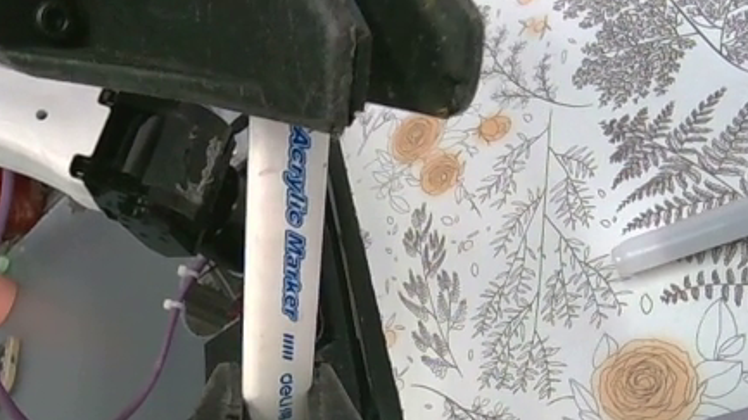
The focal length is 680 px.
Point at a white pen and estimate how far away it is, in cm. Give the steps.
Pixel: (282, 268)
Edge pixels: (243, 307), (317, 310)
Apparent span = √((317 - 243)² + (310 - 307)²) = 74 px
True span ≈ 1.3 cm
Depth = focal length × true span / apparent span = 680 × 1.3 / 74 = 11.9 cm
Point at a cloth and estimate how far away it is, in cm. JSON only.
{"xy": [527, 242], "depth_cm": 34.1}
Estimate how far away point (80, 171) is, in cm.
37.6
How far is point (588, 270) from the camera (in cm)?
31.2
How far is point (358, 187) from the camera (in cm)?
44.8
